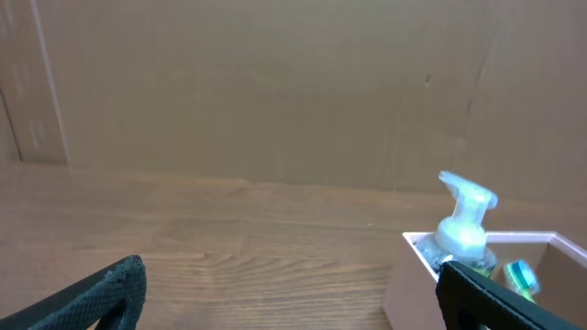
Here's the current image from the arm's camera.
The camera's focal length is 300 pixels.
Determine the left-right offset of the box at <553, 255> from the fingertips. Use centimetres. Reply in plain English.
The TCP must translate sideways to align with the box at <553, 255>, by 29 cm right.
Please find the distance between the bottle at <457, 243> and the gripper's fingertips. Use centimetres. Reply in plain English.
The straight-line distance between the gripper tips and the bottle at <457, 243> is 23 cm.
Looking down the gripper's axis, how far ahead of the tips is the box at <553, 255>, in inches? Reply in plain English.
In the gripper's forward direction, the gap from the tips to the box at <553, 255> measures 7 in.
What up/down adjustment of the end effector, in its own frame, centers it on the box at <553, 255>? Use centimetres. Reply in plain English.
The up/down offset of the box at <553, 255> from the tool axis, in gripper coordinates, is 16 cm down.
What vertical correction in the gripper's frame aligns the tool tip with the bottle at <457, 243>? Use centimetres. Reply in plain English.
In the gripper frame, the vertical correction needed to align with the bottle at <457, 243> is 11 cm down.
